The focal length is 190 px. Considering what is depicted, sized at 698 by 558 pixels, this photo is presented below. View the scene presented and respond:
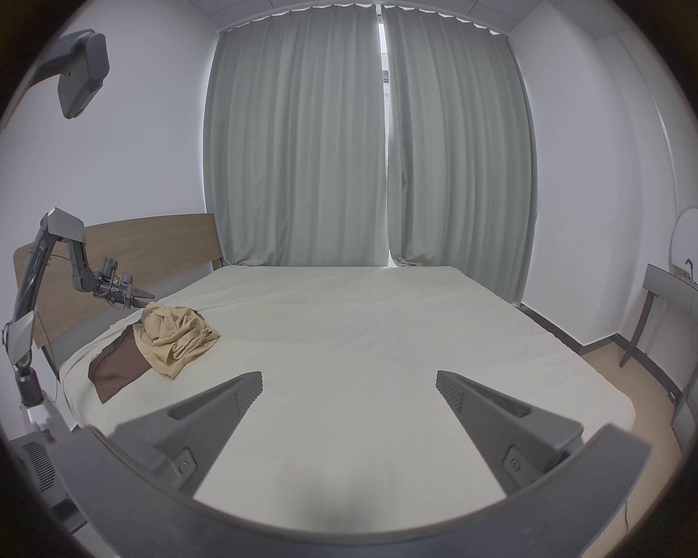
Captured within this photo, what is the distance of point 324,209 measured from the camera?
4.410 ft

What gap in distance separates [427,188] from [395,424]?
1.400 meters

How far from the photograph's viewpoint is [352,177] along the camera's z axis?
1255 millimetres

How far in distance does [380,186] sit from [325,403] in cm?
132.8

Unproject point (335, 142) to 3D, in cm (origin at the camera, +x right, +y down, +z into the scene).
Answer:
(-9.3, -98.6, 117.4)

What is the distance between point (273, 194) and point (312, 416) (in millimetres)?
1439

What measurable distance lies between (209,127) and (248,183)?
0.676m

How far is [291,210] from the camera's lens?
1.381 m

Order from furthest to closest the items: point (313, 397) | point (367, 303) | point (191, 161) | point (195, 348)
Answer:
point (191, 161)
point (367, 303)
point (195, 348)
point (313, 397)

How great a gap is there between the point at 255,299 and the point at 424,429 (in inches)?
33.33

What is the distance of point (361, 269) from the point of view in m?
1.352

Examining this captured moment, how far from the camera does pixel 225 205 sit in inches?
53.21

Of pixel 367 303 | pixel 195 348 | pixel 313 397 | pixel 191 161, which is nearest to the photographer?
pixel 313 397

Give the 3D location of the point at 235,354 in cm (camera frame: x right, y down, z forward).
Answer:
(-34.0, 22.4, 49.2)

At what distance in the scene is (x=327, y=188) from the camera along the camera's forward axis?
1.290 meters

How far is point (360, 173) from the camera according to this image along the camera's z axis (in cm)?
124.7

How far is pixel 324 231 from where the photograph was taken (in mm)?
1406

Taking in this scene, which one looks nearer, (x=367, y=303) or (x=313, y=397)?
(x=313, y=397)

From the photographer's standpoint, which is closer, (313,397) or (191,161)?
(313,397)

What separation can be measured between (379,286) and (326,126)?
119.1cm

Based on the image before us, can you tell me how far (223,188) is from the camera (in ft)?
4.268

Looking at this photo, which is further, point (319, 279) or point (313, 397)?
point (319, 279)

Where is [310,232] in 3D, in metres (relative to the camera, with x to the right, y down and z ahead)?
(-0.296, -0.366, 1.429)
